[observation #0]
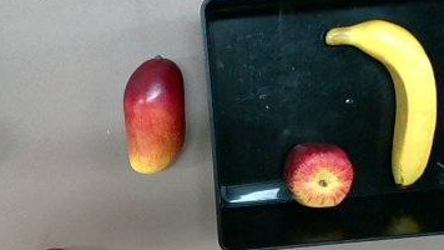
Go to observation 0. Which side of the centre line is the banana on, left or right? right
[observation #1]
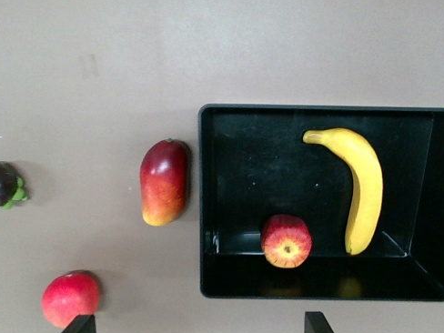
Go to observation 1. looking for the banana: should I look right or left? right
